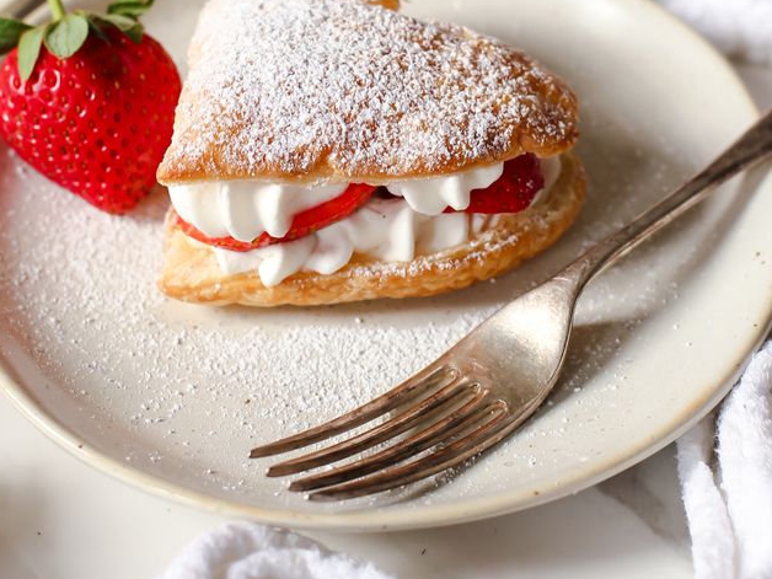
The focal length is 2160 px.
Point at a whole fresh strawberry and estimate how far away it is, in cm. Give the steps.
Pixel: (84, 95)
Opposite edges: (0, 16), (153, 186)
Apparent span = √((153 − 0)² + (186 − 16)²) = 229 px
True span ≈ 4.9 cm
Distance = focal length × true span / apparent span = 2160 × 4.9 / 229 = 46.2 cm
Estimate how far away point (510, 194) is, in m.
0.456
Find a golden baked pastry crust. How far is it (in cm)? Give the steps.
Pixel: (373, 272)
Opposite edges: (166, 294), (572, 220)
Apparent span = √((572 − 166)² + (294 − 220)²) = 413 px
True span ≈ 8.6 cm
Distance = focal length × true span / apparent span = 2160 × 8.6 / 413 = 45.0 cm
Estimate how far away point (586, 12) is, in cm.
51.3
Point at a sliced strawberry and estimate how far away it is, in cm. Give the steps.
Pixel: (299, 221)
Opposite edges: (193, 239), (375, 189)
Apparent span = √((375 − 193)² + (239 − 189)²) = 189 px
True span ≈ 3.9 cm
Distance = focal length × true span / apparent span = 2160 × 3.9 / 189 = 44.6 cm
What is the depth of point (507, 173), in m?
0.457
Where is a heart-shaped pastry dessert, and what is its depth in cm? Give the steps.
Pixel: (354, 140)
Opposite edges: (177, 118), (583, 173)
Apparent span = √((583 − 177)² + (173 − 118)²) = 410 px
True span ≈ 8.6 cm
Distance = focal length × true span / apparent span = 2160 × 8.6 / 410 = 45.3 cm
